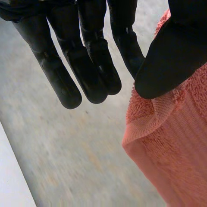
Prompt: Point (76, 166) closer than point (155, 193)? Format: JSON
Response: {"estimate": false}

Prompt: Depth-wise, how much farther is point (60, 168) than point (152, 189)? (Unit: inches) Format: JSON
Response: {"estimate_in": 3.9}

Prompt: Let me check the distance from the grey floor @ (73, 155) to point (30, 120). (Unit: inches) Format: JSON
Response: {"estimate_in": 9.1}

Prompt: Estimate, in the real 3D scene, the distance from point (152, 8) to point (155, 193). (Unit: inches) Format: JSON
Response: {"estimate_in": 28.6}

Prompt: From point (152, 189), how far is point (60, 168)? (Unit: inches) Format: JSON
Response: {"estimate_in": 11.5}

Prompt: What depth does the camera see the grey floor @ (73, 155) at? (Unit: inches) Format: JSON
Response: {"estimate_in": 22.1}

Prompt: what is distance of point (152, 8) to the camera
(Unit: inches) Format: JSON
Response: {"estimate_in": 28.9}

